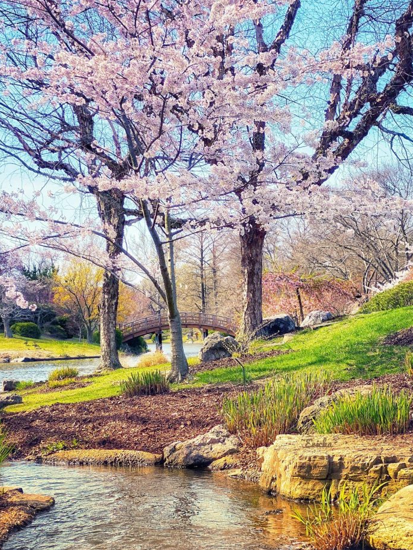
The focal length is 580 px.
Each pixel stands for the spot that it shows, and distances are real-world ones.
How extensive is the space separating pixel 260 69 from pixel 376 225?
1652cm

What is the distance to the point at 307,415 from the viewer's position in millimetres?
8205

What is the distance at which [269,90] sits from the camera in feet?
33.0

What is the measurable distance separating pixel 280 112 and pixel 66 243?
19.9ft

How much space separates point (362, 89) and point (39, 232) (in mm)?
8847

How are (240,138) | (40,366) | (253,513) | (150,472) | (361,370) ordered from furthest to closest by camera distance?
(40,366), (240,138), (361,370), (150,472), (253,513)

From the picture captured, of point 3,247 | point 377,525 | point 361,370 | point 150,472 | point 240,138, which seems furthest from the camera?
point 3,247

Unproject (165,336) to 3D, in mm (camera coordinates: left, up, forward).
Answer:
(4531, -6759, 63448)

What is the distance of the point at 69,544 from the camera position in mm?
5069

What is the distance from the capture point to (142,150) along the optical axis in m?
11.8

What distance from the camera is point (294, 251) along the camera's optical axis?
1491 inches

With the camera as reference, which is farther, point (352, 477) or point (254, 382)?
point (254, 382)

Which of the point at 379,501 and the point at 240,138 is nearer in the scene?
the point at 379,501

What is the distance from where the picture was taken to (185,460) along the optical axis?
26.9ft

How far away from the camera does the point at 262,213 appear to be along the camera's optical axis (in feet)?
44.3

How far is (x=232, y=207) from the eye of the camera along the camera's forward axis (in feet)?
44.5

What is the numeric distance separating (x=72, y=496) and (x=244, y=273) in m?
12.2

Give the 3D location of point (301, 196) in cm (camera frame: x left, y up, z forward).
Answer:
(-219, 181, 1353)

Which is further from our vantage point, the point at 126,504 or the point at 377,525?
the point at 126,504

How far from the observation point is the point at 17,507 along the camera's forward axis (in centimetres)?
609

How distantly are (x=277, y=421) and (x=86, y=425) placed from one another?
4029 millimetres

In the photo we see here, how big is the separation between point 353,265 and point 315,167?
23.6m

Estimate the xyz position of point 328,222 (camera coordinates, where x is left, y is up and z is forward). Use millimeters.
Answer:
(-3905, 1667, 18737)
